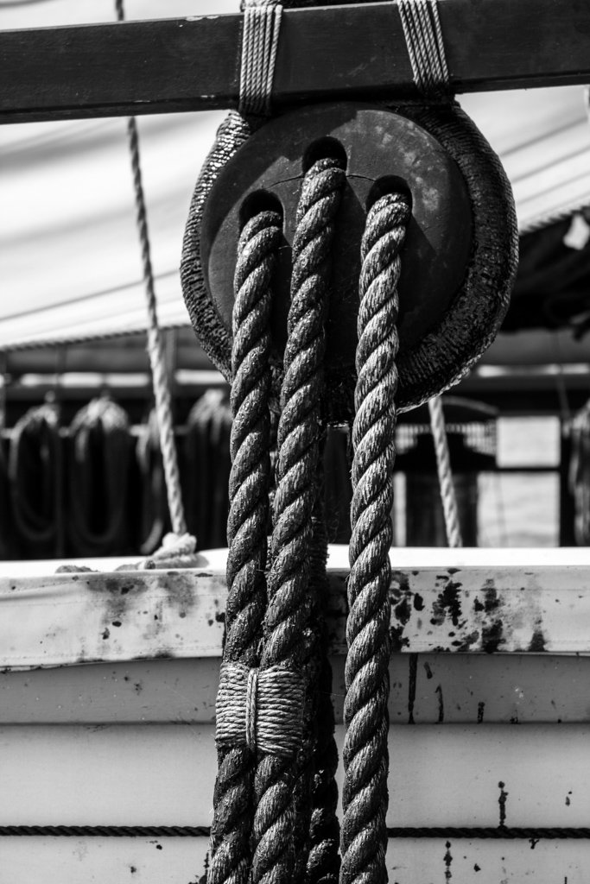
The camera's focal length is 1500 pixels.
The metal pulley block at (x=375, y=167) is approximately 0.3 m in width.
